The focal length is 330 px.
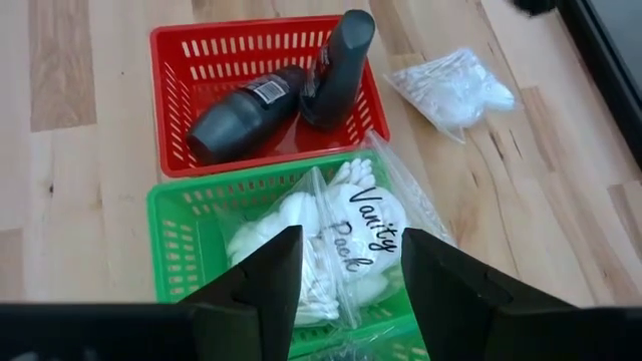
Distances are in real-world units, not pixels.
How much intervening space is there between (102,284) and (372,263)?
190 millimetres

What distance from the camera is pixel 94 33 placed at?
283 mm

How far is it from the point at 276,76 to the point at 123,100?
0.129m

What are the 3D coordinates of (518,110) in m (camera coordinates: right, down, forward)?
(0.198, -0.072, 0.325)

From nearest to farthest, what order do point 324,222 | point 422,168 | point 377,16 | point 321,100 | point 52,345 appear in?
point 52,345, point 324,222, point 321,100, point 422,168, point 377,16

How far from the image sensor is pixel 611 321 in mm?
37

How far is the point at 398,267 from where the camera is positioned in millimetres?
195

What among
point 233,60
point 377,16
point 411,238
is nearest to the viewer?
point 411,238

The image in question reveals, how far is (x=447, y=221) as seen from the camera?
28.0 centimetres

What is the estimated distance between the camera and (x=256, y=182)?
218mm

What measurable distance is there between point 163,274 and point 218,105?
4.75 inches

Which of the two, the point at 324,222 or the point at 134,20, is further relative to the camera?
the point at 134,20

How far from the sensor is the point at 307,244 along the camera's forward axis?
7.89 inches

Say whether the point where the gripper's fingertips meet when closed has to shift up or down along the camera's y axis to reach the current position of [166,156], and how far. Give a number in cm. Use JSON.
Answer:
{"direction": "up", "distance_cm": 3.4}

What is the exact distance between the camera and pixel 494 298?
6.1 cm

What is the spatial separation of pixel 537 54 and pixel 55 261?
480 millimetres

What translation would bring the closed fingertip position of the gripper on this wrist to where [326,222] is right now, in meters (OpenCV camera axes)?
(-0.007, 0.007, 0.097)

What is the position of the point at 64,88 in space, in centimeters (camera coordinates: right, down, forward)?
(-21.0, -7.7, 26.5)

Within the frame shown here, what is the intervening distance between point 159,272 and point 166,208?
0.041 m

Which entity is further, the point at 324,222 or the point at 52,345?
the point at 324,222

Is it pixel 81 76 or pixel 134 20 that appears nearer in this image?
pixel 81 76

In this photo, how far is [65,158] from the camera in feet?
0.818

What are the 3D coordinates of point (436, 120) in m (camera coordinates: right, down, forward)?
(0.100, -0.053, 0.282)

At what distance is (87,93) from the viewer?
266mm

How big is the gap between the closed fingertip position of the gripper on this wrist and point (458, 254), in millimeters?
36

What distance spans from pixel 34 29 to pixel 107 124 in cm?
11.1

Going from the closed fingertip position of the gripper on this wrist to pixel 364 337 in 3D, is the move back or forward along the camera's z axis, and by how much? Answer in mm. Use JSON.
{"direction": "forward", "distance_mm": 79}
